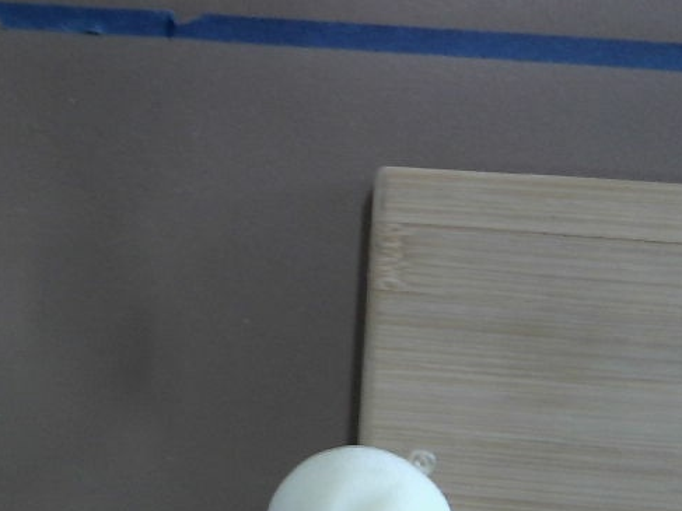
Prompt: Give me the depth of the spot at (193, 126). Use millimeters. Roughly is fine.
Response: roughly 238mm

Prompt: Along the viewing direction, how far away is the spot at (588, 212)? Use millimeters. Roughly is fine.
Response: roughly 221mm

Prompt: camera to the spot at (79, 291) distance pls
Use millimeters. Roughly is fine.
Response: roughly 234mm

